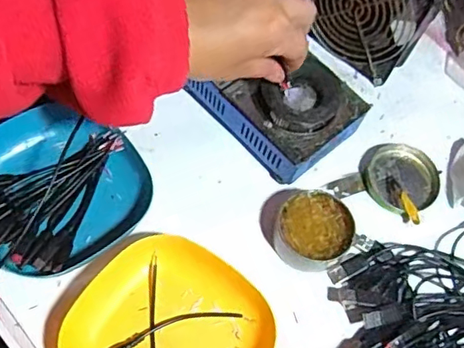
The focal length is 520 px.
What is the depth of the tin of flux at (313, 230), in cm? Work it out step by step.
Endpoints: (272, 230), (355, 230)
Actual size ~ 7.0 cm
Size in pixels = 355 - 272 = 83 px
Distance from the camera = focal length * actual size / size in pixels = 520 * 7.0 / 83 = 43.9 cm
